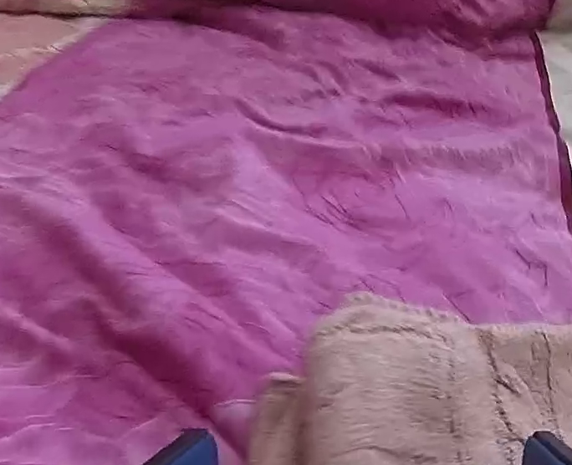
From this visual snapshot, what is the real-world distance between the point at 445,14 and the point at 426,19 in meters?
0.021

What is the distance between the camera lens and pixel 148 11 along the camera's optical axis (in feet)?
1.868

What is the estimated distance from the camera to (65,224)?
0.962ft

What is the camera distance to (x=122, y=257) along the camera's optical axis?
272mm

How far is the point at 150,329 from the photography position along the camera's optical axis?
24.3 centimetres

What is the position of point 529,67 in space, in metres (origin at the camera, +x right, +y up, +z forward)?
(0.223, 0.160, 0.542)

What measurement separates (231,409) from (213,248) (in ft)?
0.324

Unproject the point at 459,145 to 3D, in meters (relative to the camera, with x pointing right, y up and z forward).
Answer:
(0.116, 0.060, 0.410)

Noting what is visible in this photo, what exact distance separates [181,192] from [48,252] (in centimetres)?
8.3

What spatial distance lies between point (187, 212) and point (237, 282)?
0.208ft

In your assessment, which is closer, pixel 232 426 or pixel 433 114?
pixel 232 426

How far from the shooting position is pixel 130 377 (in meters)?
0.237

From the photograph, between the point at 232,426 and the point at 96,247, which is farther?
the point at 96,247

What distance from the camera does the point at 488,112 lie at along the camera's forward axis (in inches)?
17.75

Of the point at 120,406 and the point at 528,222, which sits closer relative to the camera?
the point at 120,406

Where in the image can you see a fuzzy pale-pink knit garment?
[536,424]

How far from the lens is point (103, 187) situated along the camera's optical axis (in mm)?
348

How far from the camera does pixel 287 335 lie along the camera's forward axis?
10.14 inches
